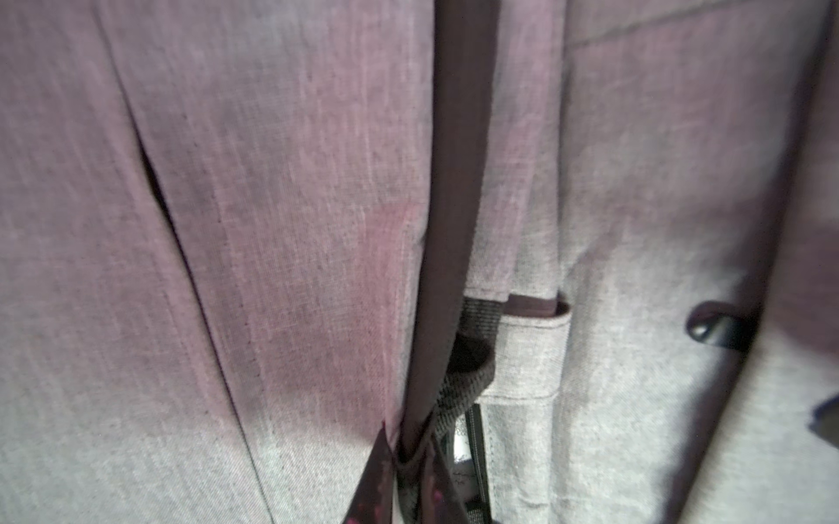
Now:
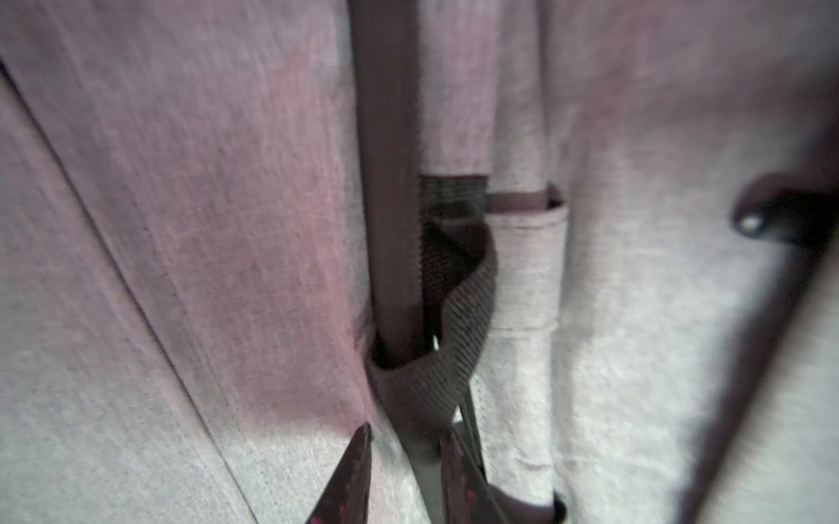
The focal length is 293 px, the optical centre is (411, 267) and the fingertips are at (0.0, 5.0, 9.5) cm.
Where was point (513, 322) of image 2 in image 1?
[526, 393]
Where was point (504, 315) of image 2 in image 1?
[519, 389]
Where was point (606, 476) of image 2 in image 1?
[594, 513]
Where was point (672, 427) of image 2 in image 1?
[647, 472]
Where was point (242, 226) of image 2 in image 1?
[325, 322]
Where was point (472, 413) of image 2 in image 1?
[482, 457]
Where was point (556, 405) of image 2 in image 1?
[555, 453]
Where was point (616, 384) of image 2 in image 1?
[605, 438]
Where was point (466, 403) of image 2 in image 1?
[478, 447]
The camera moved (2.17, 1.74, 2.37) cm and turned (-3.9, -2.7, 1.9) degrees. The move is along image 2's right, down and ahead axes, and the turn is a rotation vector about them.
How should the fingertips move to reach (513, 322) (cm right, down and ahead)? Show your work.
In image 1: (526, 393)
Lens distortion: small, but non-square pixels can throw off triangulation
Depth by eye ≈ 8.4 cm
Right of the camera ≈ 2.9 cm
Down from the camera ≈ 1.4 cm
From the fingertips = (right, down, depth) − fingertips = (2.9, 1.4, 8.4) − (0.0, 5.0, 9.5) = (2.9, -3.6, -1.1) cm
Between the fingers? no
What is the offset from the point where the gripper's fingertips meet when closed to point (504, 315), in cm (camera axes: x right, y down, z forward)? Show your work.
In image 1: (519, 389)
Lens distortion: small, but non-square pixels can throw off triangulation
Depth by eye ≈ 8.4 cm
Right of the camera = (x − centre x) × depth / focal length = (504 − 411) × 8.4 / 293 = 2.7 cm
Down from the camera = (y − centre y) × depth / focal length = (315 − 267) × 8.4 / 293 = 1.4 cm
From the fingertips = (right, down, depth) − fingertips = (2.7, 1.4, 8.4) − (0.0, 5.0, 9.5) = (2.7, -3.6, -1.1) cm
Between the fingers? no
